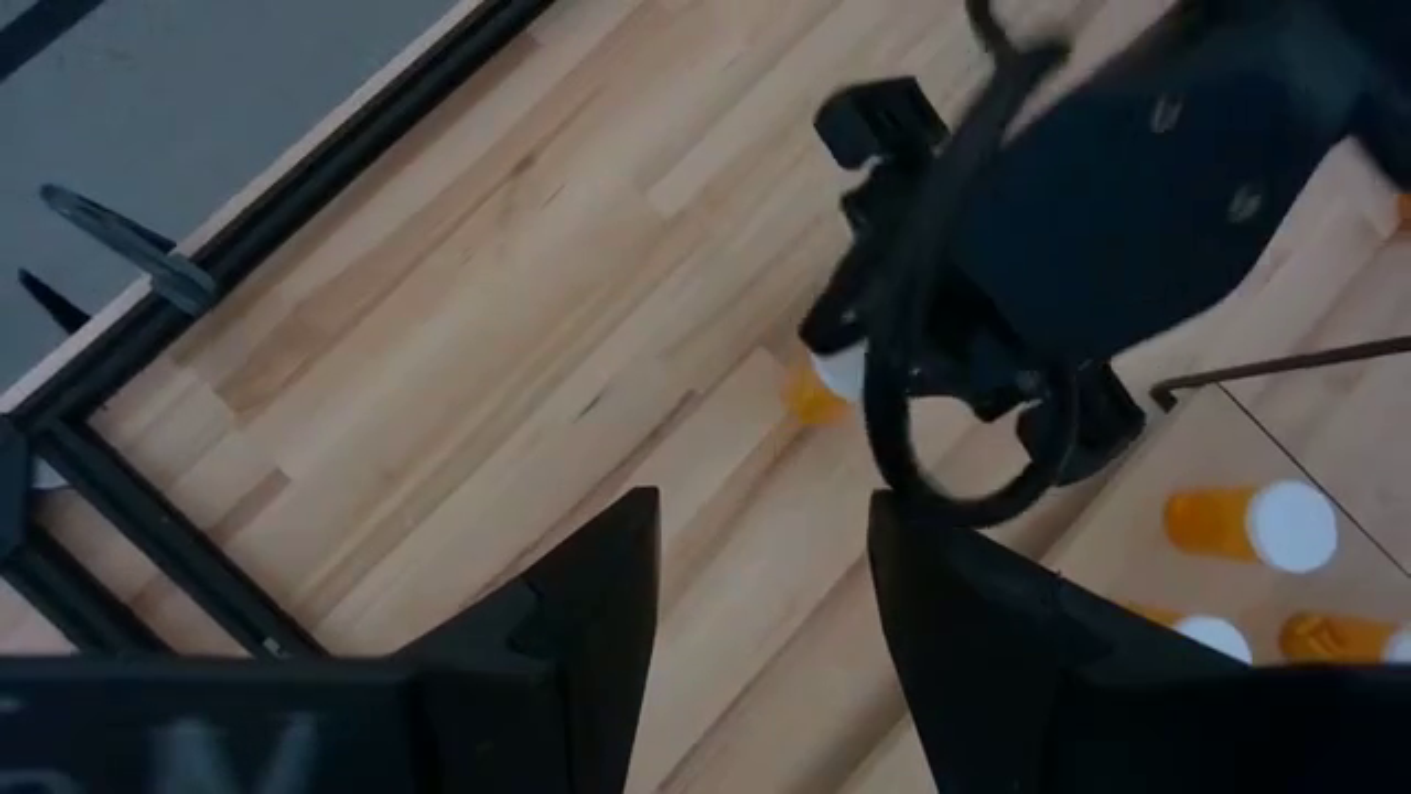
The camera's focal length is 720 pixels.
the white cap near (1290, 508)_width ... 1.8 inches
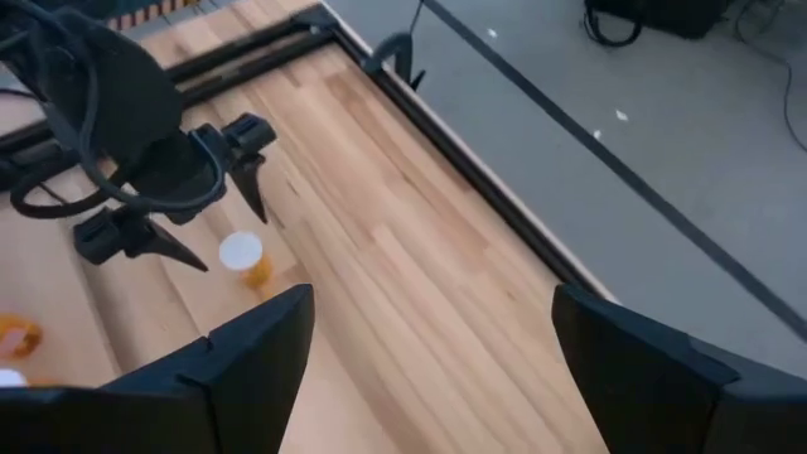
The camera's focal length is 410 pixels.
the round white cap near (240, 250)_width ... 1.7 inches
